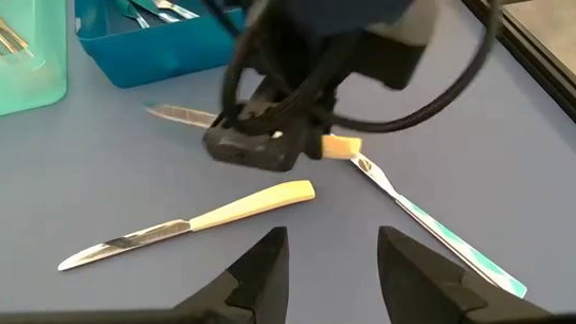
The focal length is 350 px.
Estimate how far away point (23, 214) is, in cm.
30.2
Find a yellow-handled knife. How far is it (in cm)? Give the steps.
Location: (293, 192)
Edges: (71, 256), (311, 187)
Size in pixels = sqrt((311 - 71)^2 + (256 - 187)^2) = 250 px
Actual size ≈ 20.7 cm
Depth = focal length * actual size / size in pixels = 350 * 20.7 / 250 = 29.0 cm
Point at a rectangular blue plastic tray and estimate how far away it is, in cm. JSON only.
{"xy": [141, 56], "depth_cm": 35.5}
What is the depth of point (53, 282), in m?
0.27
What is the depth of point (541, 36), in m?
1.87
